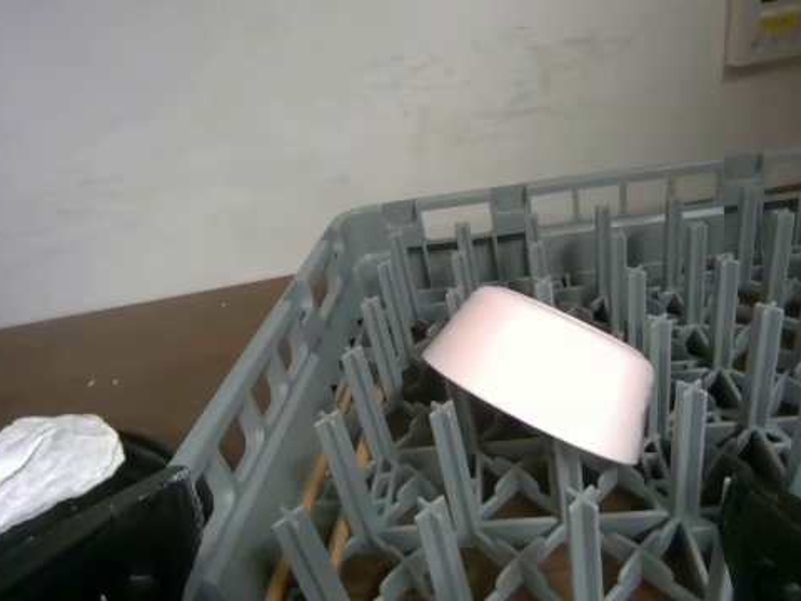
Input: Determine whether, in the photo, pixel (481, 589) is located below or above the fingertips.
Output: Below
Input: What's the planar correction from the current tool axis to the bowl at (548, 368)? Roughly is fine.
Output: Right 4 cm, down 6 cm
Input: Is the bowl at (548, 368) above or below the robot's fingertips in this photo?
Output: Above
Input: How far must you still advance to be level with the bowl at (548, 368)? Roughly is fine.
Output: 13 cm
